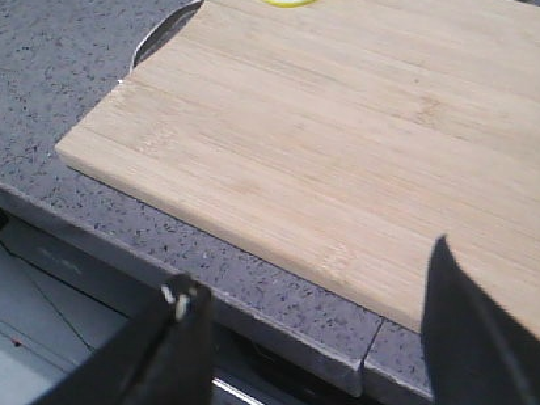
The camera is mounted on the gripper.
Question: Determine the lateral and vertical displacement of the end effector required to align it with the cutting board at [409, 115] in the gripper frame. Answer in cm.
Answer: 5.9 centimetres to the right, then 4.8 centimetres down

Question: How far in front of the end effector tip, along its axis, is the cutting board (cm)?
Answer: Around 25.9 centimetres

